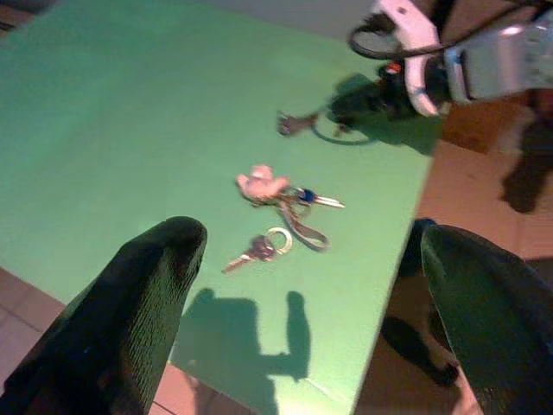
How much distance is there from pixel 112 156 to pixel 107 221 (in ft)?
0.268

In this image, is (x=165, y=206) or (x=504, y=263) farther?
(x=165, y=206)

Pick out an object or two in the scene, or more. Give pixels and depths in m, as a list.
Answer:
- keys (276, 194): 0.341 m

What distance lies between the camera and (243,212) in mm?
342

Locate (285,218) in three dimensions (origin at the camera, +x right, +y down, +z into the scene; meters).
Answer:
(0.007, 0.008, 0.340)

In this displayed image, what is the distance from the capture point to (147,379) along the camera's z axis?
73 millimetres

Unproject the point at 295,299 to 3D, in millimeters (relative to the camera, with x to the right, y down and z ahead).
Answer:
(14, 77, 302)

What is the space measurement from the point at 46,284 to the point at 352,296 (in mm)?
267

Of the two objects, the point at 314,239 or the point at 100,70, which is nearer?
the point at 314,239

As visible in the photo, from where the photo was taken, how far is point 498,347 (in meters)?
0.070

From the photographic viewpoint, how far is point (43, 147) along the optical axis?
15.03 inches

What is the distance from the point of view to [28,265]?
1.015 ft

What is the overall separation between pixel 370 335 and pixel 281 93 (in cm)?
29.3

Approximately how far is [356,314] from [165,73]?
0.370m

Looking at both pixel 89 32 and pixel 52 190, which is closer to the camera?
pixel 52 190

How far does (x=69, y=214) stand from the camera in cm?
33.8

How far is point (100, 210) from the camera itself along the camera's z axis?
34.1 centimetres

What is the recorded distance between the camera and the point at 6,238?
0.323m
